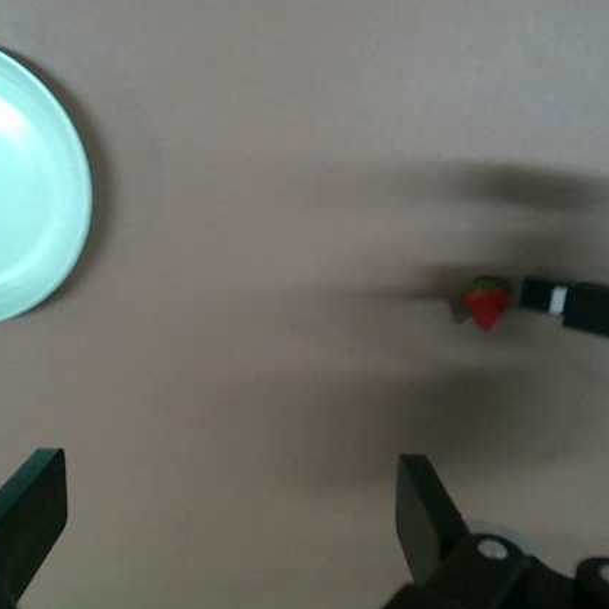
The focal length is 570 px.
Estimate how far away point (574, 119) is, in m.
0.415
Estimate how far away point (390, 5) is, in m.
0.385
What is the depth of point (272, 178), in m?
0.411
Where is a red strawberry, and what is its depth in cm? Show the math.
Position in the image: (487, 294)
Edge pixels: (472, 282), (502, 313)
Size in the image = sqrt((502 - 472)^2 + (313 - 282)^2) = 43 px
Real size ≈ 3.2 cm
Distance from the camera = focal length * real size / size in the image = 570 * 3.2 / 43 = 42.4 cm
